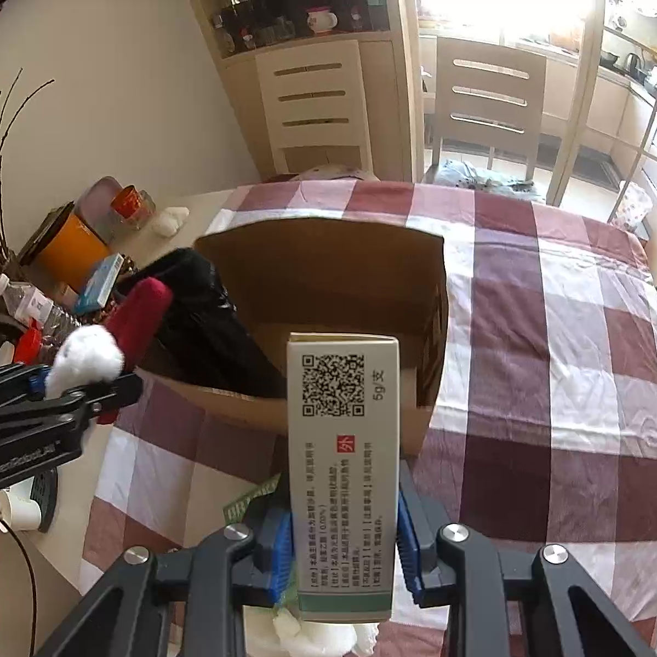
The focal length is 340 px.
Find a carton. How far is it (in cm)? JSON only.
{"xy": [343, 379], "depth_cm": 8.9}
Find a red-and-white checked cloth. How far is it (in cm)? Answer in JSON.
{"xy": [553, 439], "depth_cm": 35.4}
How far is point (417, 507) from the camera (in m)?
0.089
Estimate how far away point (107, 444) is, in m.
0.337
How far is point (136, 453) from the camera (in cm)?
33.7
